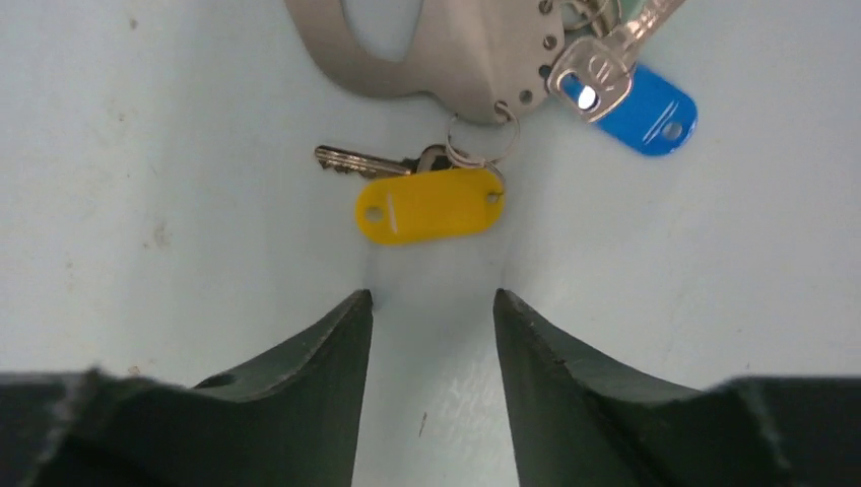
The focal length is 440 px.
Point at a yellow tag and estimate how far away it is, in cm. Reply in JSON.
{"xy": [432, 205], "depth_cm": 14.4}
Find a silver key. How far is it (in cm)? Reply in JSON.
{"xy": [345, 161], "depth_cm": 14.3}
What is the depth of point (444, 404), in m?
0.17
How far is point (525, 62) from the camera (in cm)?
14.0
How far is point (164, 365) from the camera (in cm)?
15.5
